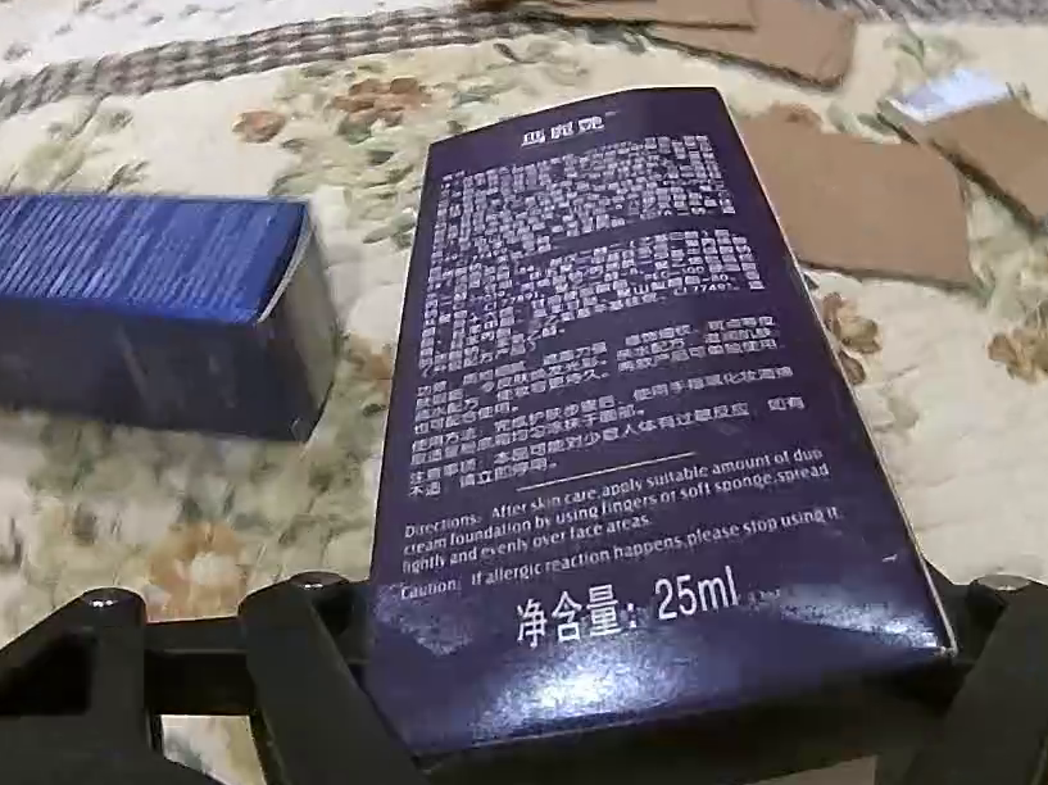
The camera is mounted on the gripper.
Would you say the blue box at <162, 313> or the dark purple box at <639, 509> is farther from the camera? The blue box
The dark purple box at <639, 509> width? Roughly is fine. About 53 mm
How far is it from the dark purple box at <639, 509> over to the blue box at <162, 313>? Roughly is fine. About 105 mm
